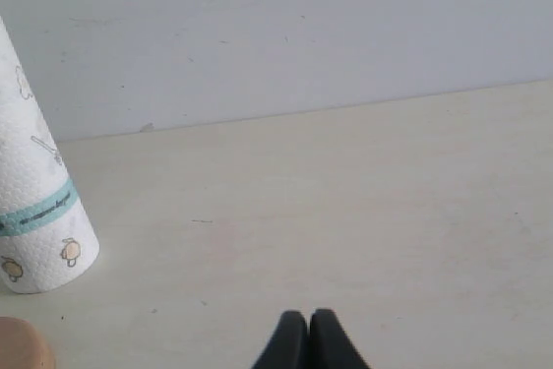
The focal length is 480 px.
> fingers to the paper towel roll how far
In cm, please. Round it. Number only.
35
